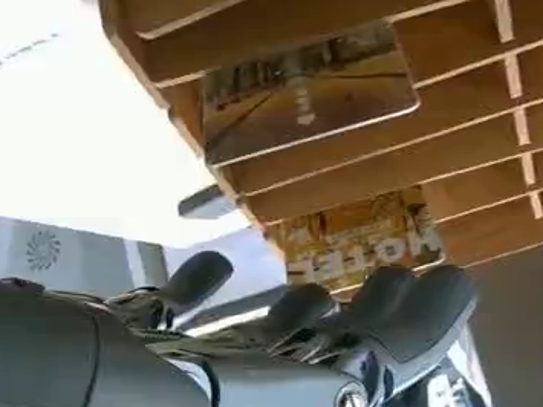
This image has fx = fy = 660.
Operator: Would pixel column 522, row 315 be farther from the viewpoint than pixel column 491, row 156?
Robot: Yes.
Operator: Would pixel column 35, row 19 be farther from the viewpoint than pixel column 178, row 104?
Robot: Yes.
Operator: Would pixel column 536, row 380 be farther from the viewpoint than pixel column 165, row 86?
Robot: Yes.
Operator: What's the z-distance of pixel column 387, row 136 from the camera? Reply in plain English.
Robot: Looking through the camera, pixel column 387, row 136 is about 218 millimetres away.
Operator: Give an estimate of the distance between pixel column 387, row 136 and pixel column 536, row 380. Reply in plain English.
Robot: In the real scene, pixel column 387, row 136 and pixel column 536, row 380 are separated by 205 millimetres, point to point.
